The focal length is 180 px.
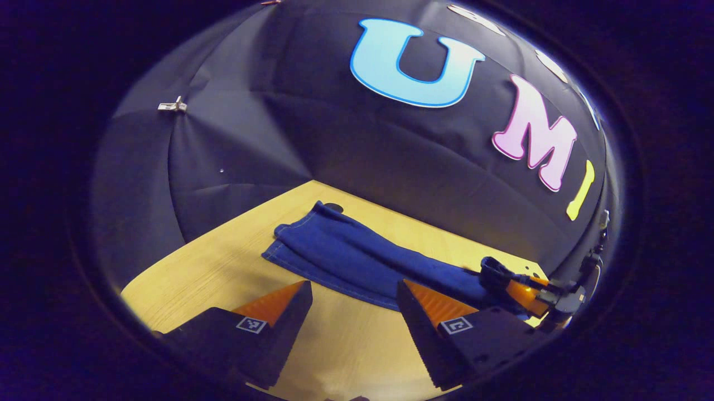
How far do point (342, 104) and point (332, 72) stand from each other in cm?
10.4

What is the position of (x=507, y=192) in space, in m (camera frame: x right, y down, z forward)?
(0.437, -0.037, 0.382)

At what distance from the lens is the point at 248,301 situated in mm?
165

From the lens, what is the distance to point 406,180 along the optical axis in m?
0.479

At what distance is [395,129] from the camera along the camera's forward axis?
1.264 ft

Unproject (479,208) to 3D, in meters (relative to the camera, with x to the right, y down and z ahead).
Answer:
(0.373, 0.017, 0.452)

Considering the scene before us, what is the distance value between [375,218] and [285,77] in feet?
1.726

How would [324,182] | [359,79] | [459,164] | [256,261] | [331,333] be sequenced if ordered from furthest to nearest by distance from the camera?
[324,182] > [459,164] > [359,79] > [256,261] > [331,333]

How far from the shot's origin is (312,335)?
15.2 centimetres

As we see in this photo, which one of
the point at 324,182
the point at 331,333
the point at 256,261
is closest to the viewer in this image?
the point at 331,333

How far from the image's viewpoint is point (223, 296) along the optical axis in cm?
15.1

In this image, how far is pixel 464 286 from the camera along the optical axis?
0.911 feet

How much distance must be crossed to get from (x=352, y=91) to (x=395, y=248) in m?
0.420

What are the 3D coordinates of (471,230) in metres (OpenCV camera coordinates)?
(0.393, 0.104, 0.519)

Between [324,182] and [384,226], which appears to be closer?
[384,226]

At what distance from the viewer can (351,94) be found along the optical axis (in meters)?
0.348

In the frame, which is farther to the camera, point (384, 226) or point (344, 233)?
point (384, 226)

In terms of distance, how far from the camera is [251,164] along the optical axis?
1.562 feet

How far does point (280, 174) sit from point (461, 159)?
0.536 m

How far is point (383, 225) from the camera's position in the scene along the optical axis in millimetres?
477

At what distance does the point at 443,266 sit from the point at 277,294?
35.7 centimetres

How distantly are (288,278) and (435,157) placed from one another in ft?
1.410

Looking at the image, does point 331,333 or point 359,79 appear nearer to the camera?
point 331,333
